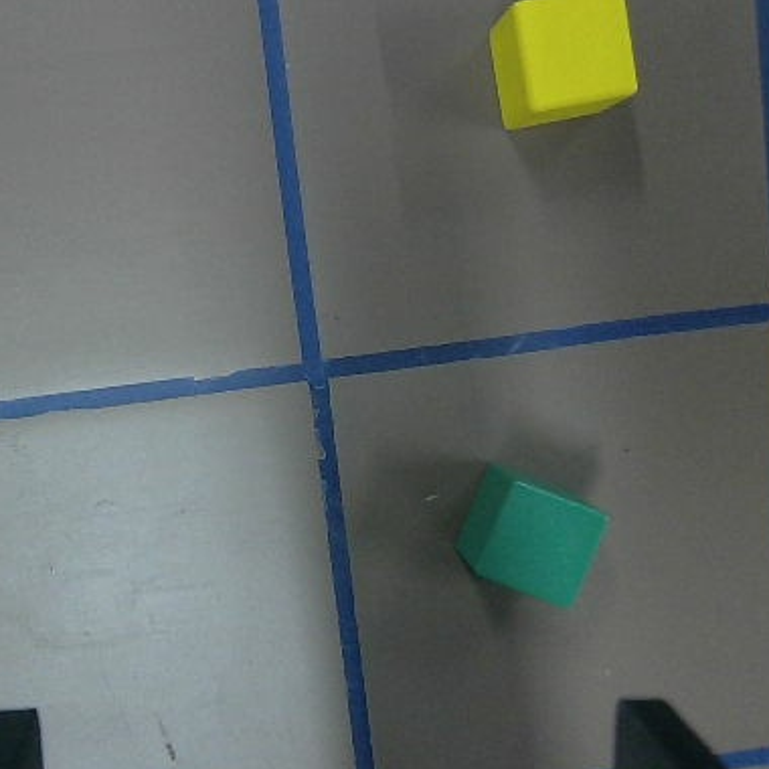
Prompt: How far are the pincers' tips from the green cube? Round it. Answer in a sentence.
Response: That's about 31 centimetres.

